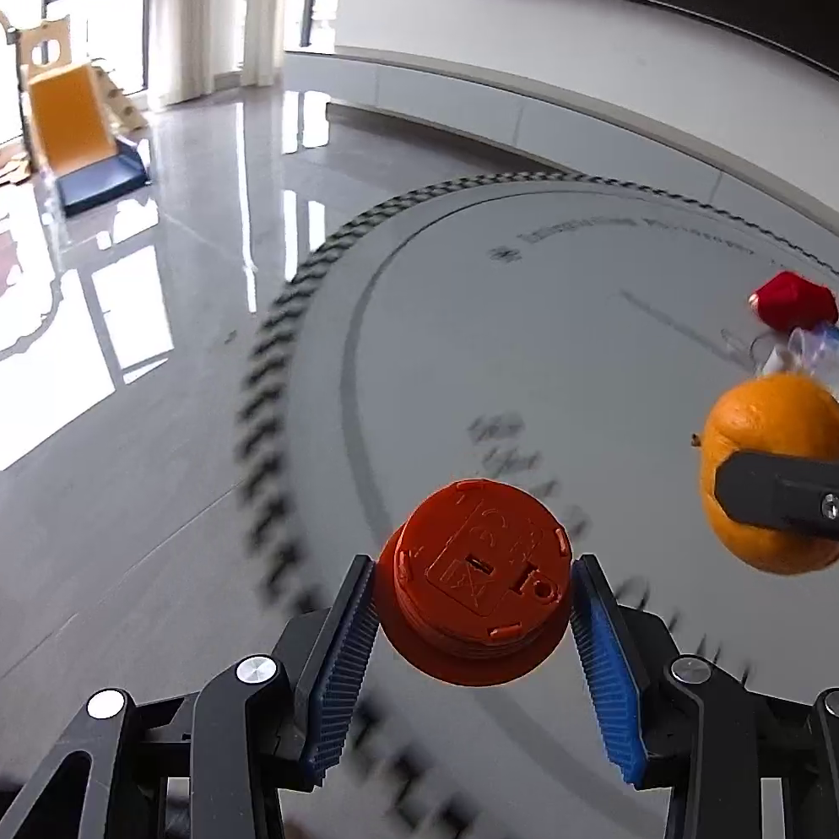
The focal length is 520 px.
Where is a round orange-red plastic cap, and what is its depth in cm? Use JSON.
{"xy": [472, 578], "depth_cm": 10.3}
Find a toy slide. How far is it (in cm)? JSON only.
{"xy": [96, 166], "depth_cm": 137.8}
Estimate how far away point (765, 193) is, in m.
1.087
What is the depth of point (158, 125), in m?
1.955
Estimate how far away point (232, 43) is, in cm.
224.5
